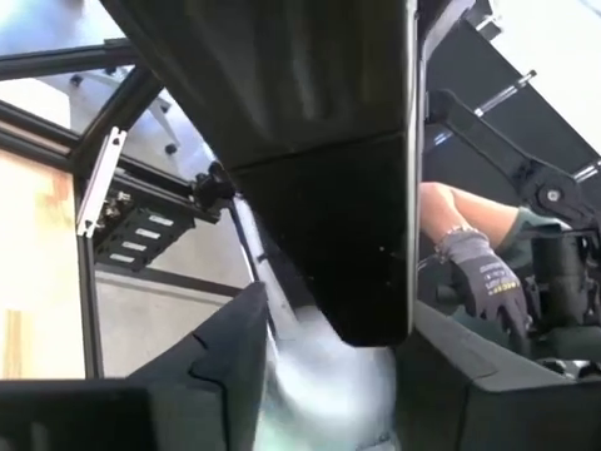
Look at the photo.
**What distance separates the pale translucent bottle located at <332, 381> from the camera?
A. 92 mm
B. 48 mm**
A

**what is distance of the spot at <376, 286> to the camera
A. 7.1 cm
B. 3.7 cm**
A

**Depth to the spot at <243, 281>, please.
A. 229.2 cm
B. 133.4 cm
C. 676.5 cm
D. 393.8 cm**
A

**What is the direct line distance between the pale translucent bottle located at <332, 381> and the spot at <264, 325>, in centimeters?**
2.0 cm.

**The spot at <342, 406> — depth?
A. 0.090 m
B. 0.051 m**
A

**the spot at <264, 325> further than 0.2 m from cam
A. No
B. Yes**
A

